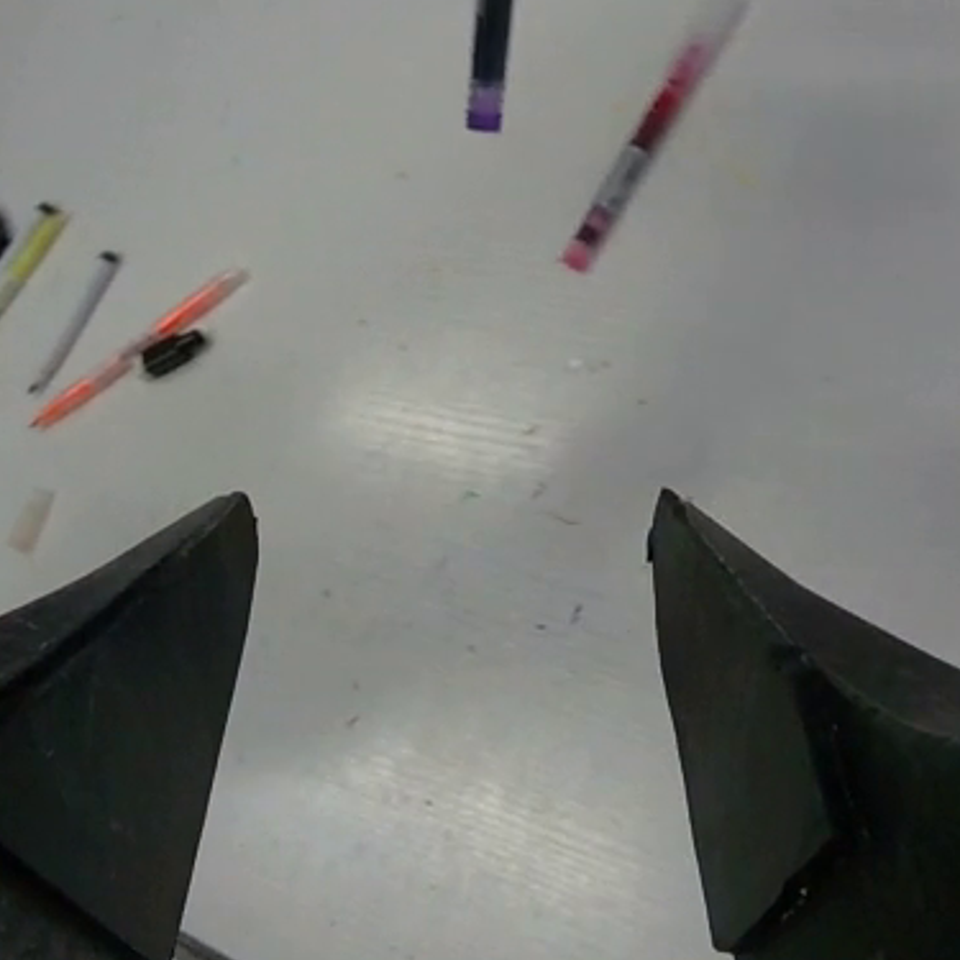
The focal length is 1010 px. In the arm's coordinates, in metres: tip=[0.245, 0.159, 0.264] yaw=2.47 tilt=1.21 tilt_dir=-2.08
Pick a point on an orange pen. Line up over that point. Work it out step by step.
Orange pen: at (226, 282)
Spot straight below the gripper: (755, 636)
Offset right in the image: about -0.250 m
Offset up in the image: about 0.182 m
Image right, in the arm's axes = (cos(yaw), sin(yaw)) = (cos(2.47), sin(2.47)) = (-0.783, 0.622)
Image up, in the arm's axes = (-sin(yaw), cos(yaw)) = (-0.622, -0.783)
Move = offset right * image right + offset up * image up = -0.250 * (-0.783, 0.622) + 0.182 * (-0.622, -0.783) = (0.083, -0.298) m
New position = tip + move = (0.245, 0.159) + (0.083, -0.298) = (0.328, -0.139) m
Distance to move = sqrt(0.083^2 + (-0.298)^2) = 0.309 m
Already lined up (within 0.02 m)? 0.309 >= 0.02, so no
